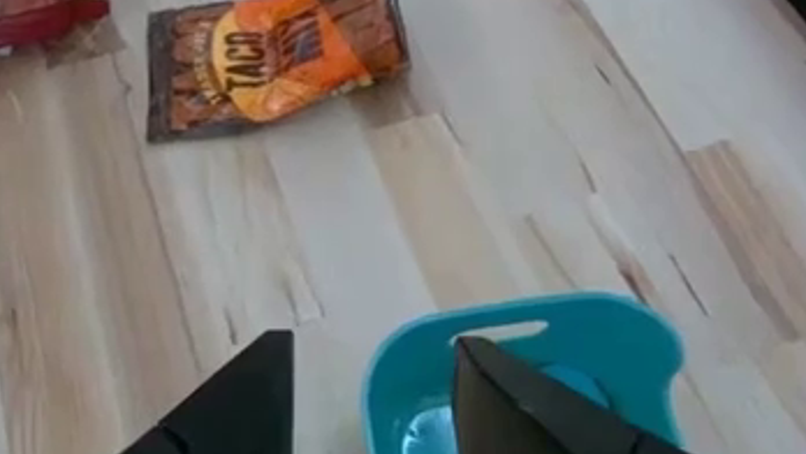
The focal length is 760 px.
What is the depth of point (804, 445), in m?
0.28
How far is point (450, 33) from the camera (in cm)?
36.9
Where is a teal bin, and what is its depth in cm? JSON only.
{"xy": [591, 337], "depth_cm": 25.7}
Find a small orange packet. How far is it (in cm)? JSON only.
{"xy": [262, 56], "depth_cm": 35.8}
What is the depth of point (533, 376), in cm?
8.9
